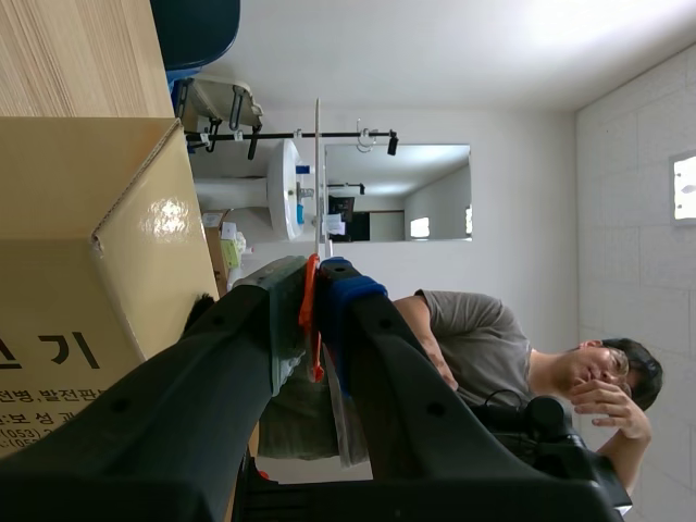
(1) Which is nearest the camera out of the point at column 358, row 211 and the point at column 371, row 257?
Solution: the point at column 371, row 257
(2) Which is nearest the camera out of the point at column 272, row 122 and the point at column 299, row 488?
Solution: the point at column 299, row 488
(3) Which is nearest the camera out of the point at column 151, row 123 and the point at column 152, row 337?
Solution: the point at column 152, row 337
